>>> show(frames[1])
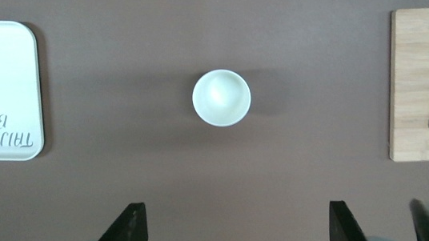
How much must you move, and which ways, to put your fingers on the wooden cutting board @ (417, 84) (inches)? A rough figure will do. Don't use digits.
ten inches to the right, one inch up, twelve inches forward
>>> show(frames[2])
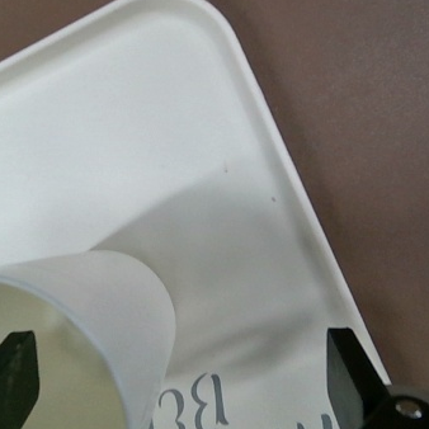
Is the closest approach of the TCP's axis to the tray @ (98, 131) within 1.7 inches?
no
